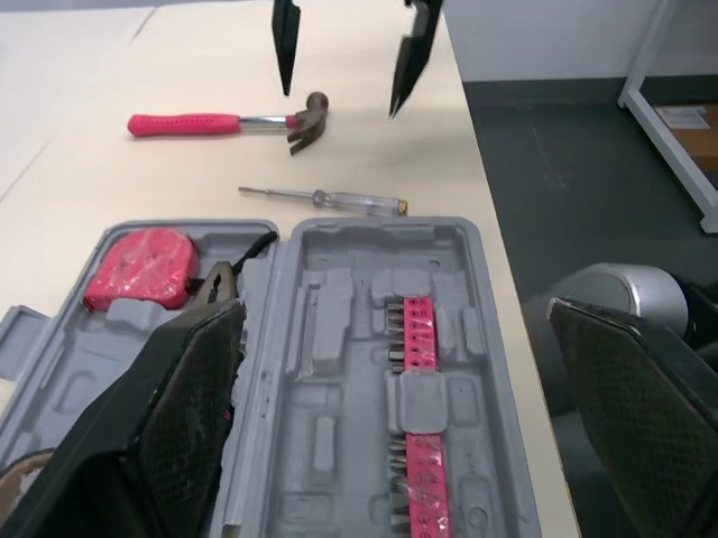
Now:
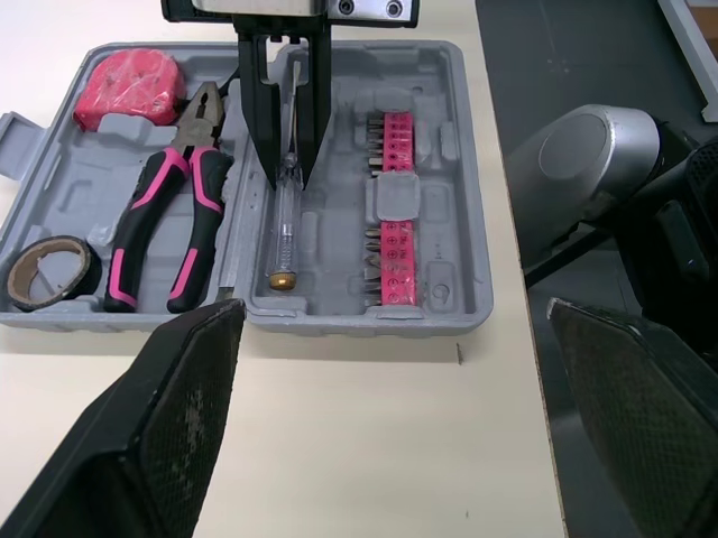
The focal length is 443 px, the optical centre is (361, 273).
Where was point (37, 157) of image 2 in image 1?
[39, 351]
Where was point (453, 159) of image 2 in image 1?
[480, 354]
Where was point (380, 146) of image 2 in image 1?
[401, 336]
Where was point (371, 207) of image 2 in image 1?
[394, 412]
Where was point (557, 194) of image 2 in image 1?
hidden
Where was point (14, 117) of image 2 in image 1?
[21, 310]
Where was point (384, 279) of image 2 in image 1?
[413, 512]
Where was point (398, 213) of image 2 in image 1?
[425, 423]
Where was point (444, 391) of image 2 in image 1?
out of view
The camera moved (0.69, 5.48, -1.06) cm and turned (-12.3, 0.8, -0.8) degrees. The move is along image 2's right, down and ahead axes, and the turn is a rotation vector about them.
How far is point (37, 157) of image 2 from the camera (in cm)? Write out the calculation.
In image 1: (39, 351)
Lens distortion: small
Corrected for the turn = (39, 351) rotated by (12.3, -0.8, 0.8) degrees = (33, 251)
Disparity in y = 251 - 157 = 94 px
Pixels from centre = 251 - 273 = -22 px
Depth = (focal length * move down - pixels from centre * move ahead) / disparity = (443 * 5.48 - (-22) * (-1.06)) / 94 = (2427.64 - 23.32) / 94 = 2404.32 / 94 = 25.6 cm
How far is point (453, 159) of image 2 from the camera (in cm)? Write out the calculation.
In image 1: (480, 354)
Lens distortion: small
Corrected for the turn = (480, 354) rotated by (12.3, -0.8, 0.8) degrees = (471, 259)
Disparity in y = 259 - 159 = 100 px
Pixels from centre = 259 - 273 = -14 px
Depth = (focal length * move down - pixels from centre * move ahead) / disparity = (443 * 5.48 - (-14) * (-1.06)) / 100 = (2427.64 - 14.84) / 100 = 2412.8 / 100 = 24.1 cm
